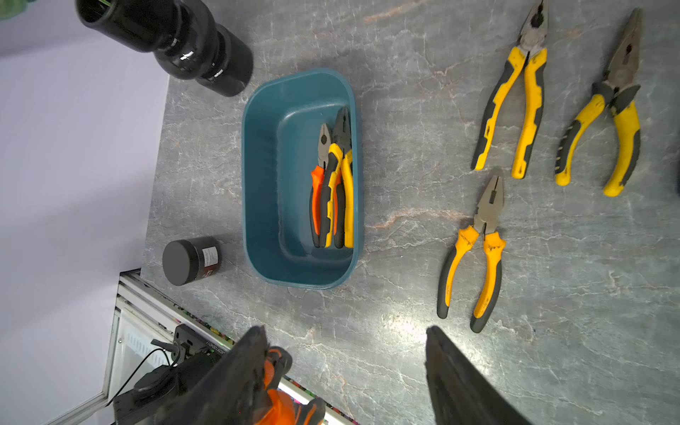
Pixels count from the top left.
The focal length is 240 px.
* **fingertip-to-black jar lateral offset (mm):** left: 240
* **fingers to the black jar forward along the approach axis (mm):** 236
